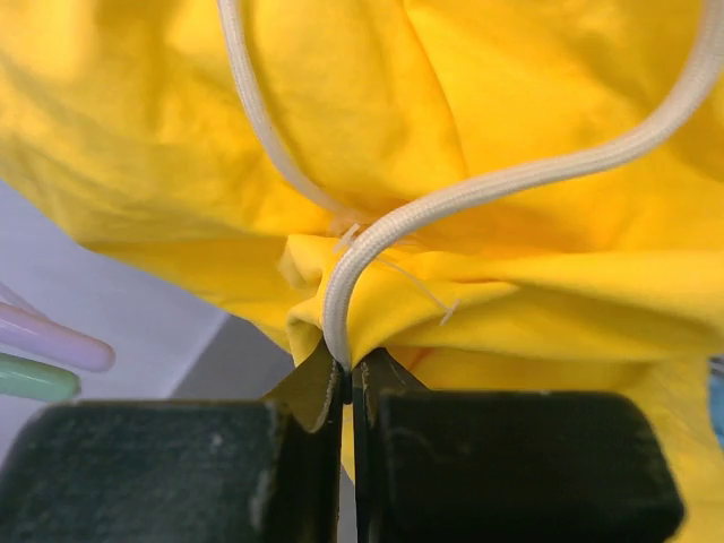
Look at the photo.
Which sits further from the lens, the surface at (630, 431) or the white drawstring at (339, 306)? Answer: the white drawstring at (339, 306)
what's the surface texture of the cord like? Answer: finely braided or woven
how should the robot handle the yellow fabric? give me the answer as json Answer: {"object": "yellow fabric", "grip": "gentle pinch", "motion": "slow and smooth", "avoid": "yanking on the cord or snagging loose threads"}
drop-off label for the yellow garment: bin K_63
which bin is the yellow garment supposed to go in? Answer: it should go in bin K_63.
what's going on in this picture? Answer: a dark two-jawed gripper is pinching a pale cord up against some bunched yellow fabric, with a couple of pastel rounded things off to the left.
